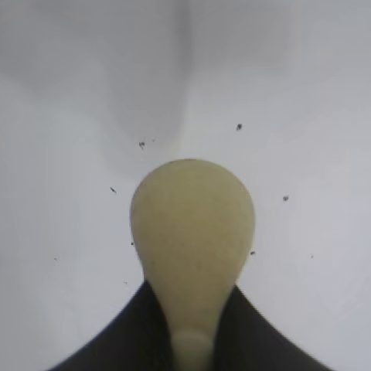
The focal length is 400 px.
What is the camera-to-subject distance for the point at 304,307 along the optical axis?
0.22 metres

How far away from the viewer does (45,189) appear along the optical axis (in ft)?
0.66

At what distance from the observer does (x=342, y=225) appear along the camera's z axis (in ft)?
0.65

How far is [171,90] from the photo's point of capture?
0.17 meters

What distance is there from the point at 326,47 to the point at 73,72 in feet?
0.36

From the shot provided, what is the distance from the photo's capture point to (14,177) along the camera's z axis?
0.650ft

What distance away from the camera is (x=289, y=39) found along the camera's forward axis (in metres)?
0.16

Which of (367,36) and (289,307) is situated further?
(289,307)

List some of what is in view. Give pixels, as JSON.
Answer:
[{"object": "pastry", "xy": [191, 224]}]

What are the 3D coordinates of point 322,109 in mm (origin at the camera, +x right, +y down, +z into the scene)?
(60, -34, 175)

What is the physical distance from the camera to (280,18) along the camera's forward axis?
160 mm

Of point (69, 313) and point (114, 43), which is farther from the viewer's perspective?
point (69, 313)

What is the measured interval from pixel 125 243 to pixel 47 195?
4.7cm

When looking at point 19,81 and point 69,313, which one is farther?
point 69,313

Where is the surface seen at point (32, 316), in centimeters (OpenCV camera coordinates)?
(-8.8, 7.6, 23.3)

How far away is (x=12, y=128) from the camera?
187 mm

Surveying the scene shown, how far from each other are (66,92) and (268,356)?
0.482 ft
